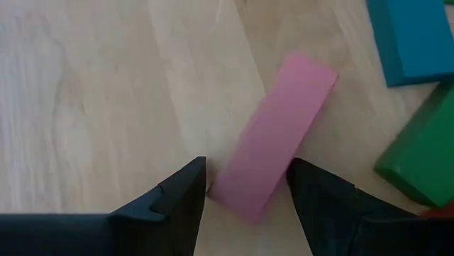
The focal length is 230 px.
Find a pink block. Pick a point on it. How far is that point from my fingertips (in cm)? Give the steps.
Where the fingertips would meet: at (250, 170), depth ≈ 11.0 cm
Pink block: at (246, 181), depth ≈ 9.4 cm
Forward = object depth - fingertip depth = 9.4 - 11.0 = -1.6 cm
Right of the fingertips ≈ -0.3 cm
Down from the fingertips ≈ 0.2 cm
Straight-line distance = √(forward² + right² + down²) = √((-1.6)² + (-0.3)² + 0.2²) = 1.6 cm
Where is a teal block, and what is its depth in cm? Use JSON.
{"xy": [410, 24], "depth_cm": 9.9}
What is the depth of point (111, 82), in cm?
12.0
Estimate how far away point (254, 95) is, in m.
0.112
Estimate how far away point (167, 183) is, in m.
0.077
